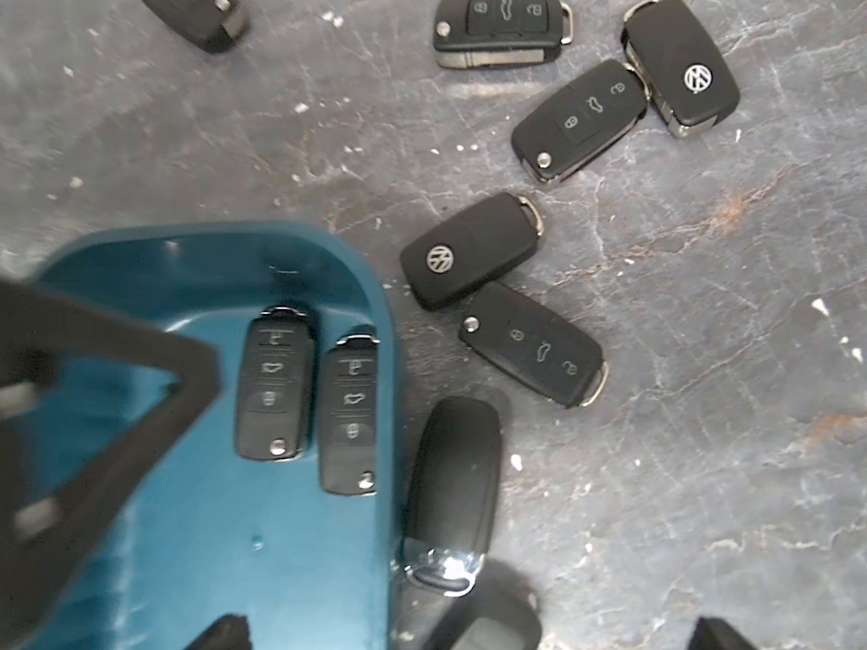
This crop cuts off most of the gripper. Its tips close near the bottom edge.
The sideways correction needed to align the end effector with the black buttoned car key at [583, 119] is 5 centimeters to the right.
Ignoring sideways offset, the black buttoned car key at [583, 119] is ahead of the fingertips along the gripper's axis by 19 centimeters.
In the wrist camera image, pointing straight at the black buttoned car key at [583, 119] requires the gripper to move up.
